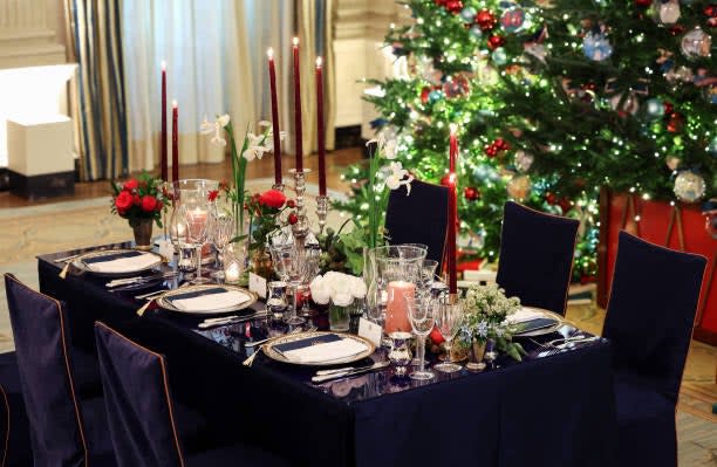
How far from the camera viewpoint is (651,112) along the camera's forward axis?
4.64 meters

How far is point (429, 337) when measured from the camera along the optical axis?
122 inches

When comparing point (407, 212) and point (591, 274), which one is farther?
point (591, 274)

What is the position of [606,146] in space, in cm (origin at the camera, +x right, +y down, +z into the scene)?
(104, -37, 503)

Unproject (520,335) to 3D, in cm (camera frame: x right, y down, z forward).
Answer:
(43, 27, 318)

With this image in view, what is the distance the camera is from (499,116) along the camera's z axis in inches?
213

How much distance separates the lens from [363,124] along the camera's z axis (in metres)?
9.22

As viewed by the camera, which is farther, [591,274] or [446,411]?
[591,274]

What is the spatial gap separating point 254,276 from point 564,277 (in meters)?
1.02

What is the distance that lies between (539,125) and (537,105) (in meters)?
0.09

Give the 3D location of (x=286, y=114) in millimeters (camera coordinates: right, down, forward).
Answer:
(-570, -945, 9430)

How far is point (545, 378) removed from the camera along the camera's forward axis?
9.95 feet

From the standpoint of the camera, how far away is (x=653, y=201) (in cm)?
514

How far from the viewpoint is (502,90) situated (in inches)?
210

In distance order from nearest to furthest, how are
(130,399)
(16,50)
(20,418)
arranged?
(130,399), (20,418), (16,50)

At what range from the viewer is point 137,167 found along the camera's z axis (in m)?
8.78

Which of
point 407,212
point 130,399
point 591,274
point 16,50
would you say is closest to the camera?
point 130,399

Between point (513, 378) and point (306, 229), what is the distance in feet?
3.16

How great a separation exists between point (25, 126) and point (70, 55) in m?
0.77

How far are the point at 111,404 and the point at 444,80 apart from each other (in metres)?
3.18

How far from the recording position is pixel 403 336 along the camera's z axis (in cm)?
294

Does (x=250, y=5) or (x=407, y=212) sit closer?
(x=407, y=212)

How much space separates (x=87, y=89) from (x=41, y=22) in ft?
1.80
